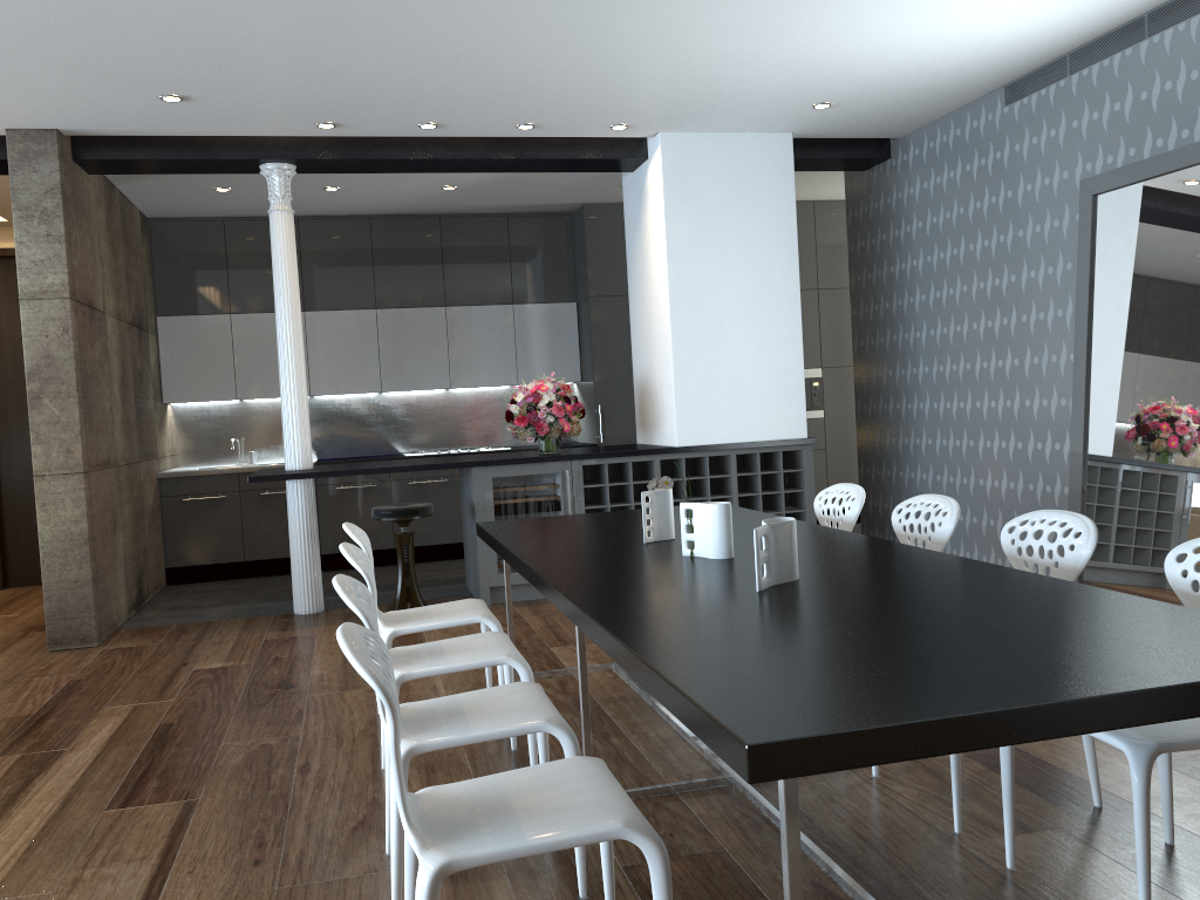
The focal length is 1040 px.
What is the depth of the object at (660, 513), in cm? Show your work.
Endpoints: (656, 478), (659, 541)
True size ≈ 23.2 cm
Size in pixels = √((659 - 656)² + (541 - 478)²) = 63 px
Depth = focal length × true size / size in pixels = 1040 × 23.2 / 63 = 383.0 cm
